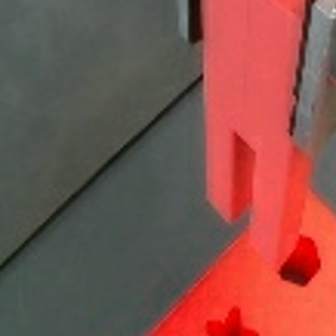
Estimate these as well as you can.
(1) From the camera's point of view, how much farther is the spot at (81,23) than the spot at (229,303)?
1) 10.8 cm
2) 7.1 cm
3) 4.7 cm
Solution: 1) 10.8 cm
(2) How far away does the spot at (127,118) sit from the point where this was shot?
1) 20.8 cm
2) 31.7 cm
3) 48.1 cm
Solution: 3) 48.1 cm
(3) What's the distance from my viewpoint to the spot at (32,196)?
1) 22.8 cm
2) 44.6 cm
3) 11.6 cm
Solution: 2) 44.6 cm
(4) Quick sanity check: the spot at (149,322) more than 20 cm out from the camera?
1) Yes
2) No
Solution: 1) Yes
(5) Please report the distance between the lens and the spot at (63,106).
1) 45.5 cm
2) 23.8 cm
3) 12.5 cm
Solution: 1) 45.5 cm
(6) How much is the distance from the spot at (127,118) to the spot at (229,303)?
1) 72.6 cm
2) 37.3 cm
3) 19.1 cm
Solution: 3) 19.1 cm
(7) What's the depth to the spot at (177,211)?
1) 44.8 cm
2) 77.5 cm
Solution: 1) 44.8 cm
